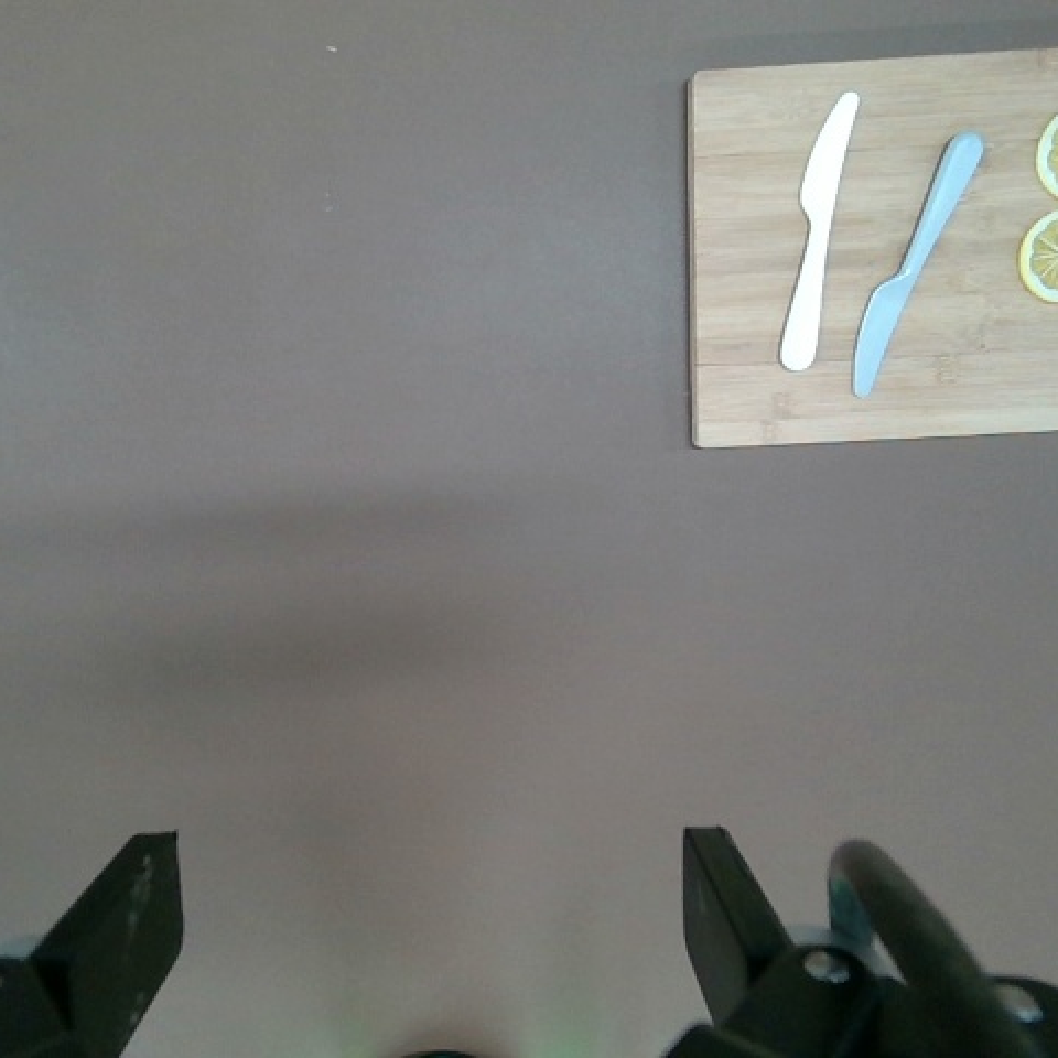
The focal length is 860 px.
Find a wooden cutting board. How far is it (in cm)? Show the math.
Pixel: (984, 358)
Edge pixels: (931, 57), (950, 436)
Size in pixels = √((950 - 931)² + (436 - 57)²) = 379 px
Real size ≈ 24.1 cm
Distance = focal length · real size / size in pixels = 860 · 24.1 / 379 = 54.7 cm
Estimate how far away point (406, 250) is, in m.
0.566
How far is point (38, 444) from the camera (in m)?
0.593
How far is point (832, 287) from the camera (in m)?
0.558
